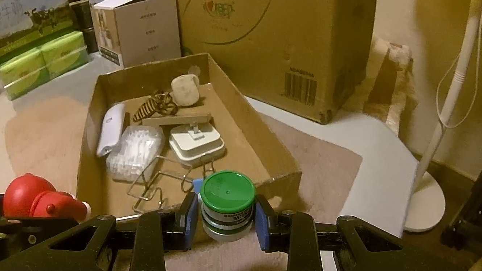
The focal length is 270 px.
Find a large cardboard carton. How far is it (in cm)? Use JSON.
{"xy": [283, 14], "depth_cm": 35.7}
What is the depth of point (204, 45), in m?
0.499
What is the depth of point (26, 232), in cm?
10.4
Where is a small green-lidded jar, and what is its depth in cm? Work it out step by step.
Pixel: (227, 192)
Endpoints: (221, 241), (229, 170)
Apparent size = √((229 − 221)² + (241 − 170)²) = 71 px
Actual size ≈ 3.7 cm
Depth = focal length × actual size ÷ apparent size = 270 × 3.7 ÷ 71 = 14.1 cm
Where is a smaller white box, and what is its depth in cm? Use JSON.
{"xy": [136, 29], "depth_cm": 45.3}
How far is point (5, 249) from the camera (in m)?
0.085
